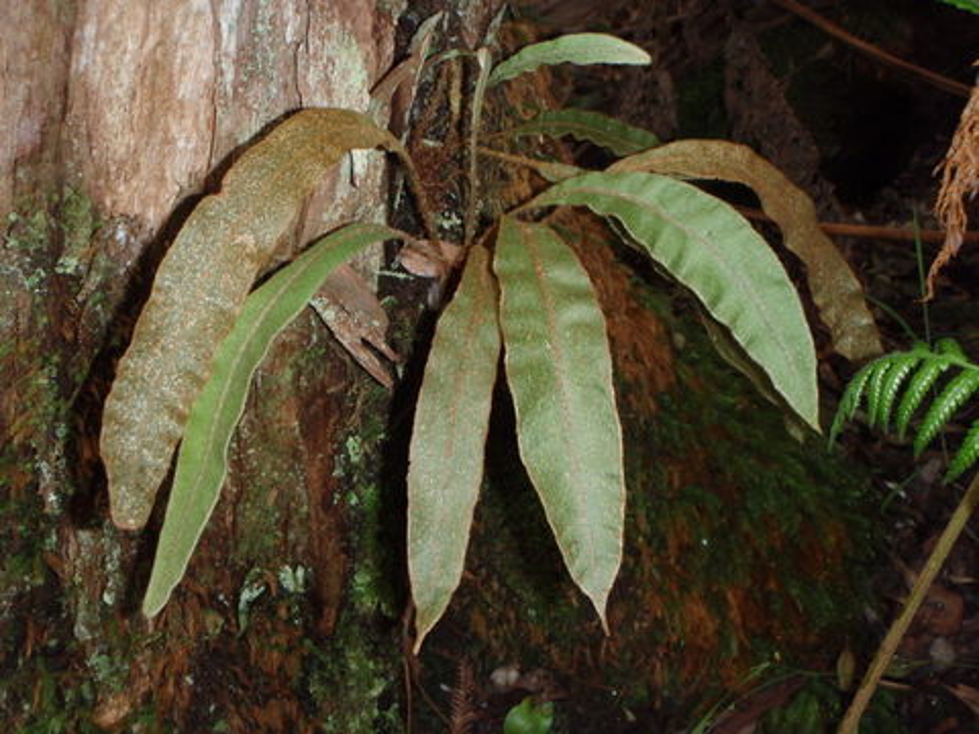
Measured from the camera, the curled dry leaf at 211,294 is 53.9 cm away.
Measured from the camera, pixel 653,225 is 59.1 cm away.
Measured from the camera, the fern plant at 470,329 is 60.0 cm away.
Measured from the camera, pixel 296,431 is 66.5 cm away.
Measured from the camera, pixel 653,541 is 75.8 cm away.
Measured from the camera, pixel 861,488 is 84.3 cm away.
